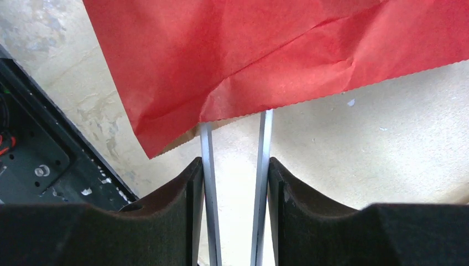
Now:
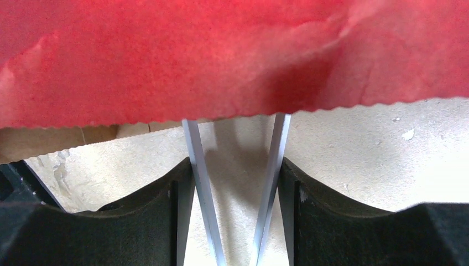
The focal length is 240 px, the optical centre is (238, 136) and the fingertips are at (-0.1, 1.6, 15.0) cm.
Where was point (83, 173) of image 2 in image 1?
[128, 143]
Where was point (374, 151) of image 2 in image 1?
[330, 115]
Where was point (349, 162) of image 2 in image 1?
[314, 123]
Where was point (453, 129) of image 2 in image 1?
[378, 97]
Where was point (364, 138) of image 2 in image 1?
[323, 107]
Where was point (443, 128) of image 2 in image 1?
[373, 97]
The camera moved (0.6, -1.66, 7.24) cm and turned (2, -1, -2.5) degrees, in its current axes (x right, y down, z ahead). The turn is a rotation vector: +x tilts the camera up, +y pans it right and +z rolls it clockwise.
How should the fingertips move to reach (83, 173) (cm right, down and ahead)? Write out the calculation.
Same point in image 1: (128, 143)
Lens distortion: small
With the camera's turn undone = (128, 143) rotated by (-2, 1, 2.5) degrees = (133, 147)
Parallax in x = 133 - 83 = 50 px
Pixels from centre = 133 - 238 = -105 px
Depth = (focal length * move right - pixels from centre * move ahead) / parallax = (240 * 0.6 - (-105) * 7.24) / 50 = (144 - (-760.2)) / 50 = 904.2 / 50 = 18.1 cm
Right of the camera ≈ -11.9 cm
Down from the camera ≈ 2.8 cm
Offset = (right, down, depth) - fingertips = (-11.9, 2.8, 18.1) - (-0.1, 1.6, 15.0) = (-11.8, 1.2, 3.1) cm
Between the fingers? no
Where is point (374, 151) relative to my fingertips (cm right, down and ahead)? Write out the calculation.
Same point in image 1: (330, 115)
Lens distortion: small
With the camera's turn undone = (330, 115) rotated by (-2, 1, 2.5) degrees = (335, 127)
Parallax in x = 335 - 374 = -39 px
Pixels from centre = 335 - 238 = 97 px
Depth = (focal length * move right - pixels from centre * move ahead) / parallax = (240 * 0.6 - 97 * 7.24) / (-39) = (144 - 702.28) / (-39) = -558.28 / (-39) = 14.3 cm
Right of the camera = (x - centre x) * depth / focal length = (374 - 238) * 14.3 / 240 = 8.1 cm
Down from the camera = (y - centre y) * depth / focal length = (151 - 136) * 14.3 / 240 = 0.9 cm
Offset = (right, down, depth) - fingertips = (8.1, 0.9, 14.3) - (-0.1, 1.6, 15.0) = (8.2, -0.7, -0.7) cm
Between the fingers? no
